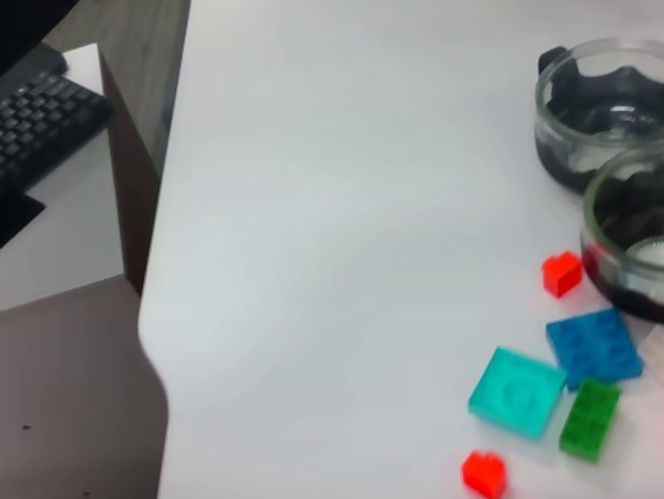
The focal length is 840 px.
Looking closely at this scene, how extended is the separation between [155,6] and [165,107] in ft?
1.317

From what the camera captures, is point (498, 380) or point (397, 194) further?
point (397, 194)

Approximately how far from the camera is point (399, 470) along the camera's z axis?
0.355 meters

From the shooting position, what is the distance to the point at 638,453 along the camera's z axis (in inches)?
13.38

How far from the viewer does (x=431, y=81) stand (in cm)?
51.1

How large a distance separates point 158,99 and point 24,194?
1055 millimetres

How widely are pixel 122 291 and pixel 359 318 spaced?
0.388m

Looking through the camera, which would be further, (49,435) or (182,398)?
(49,435)

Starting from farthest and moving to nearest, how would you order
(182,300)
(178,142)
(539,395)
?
1. (178,142)
2. (182,300)
3. (539,395)

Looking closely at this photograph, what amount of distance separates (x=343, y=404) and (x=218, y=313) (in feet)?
0.290

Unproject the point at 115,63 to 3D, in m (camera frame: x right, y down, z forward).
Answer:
(-0.502, -0.433, 1.950)

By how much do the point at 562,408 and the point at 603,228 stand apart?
9.1cm

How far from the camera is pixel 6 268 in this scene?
76.0cm

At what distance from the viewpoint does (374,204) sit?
45.7 cm

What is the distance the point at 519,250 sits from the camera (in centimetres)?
41.7

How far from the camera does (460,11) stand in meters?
0.548

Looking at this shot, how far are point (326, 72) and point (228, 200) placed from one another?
11.6cm

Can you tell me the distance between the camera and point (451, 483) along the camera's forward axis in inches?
13.68

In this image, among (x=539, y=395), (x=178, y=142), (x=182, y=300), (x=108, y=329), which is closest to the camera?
(x=539, y=395)

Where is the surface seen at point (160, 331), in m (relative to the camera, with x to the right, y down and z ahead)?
(-0.089, 0.043, 0.431)

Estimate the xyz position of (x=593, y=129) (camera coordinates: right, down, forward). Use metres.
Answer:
(0.136, -0.062, 0.443)

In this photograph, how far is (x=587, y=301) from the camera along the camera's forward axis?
1.281ft

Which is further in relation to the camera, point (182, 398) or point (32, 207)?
point (32, 207)
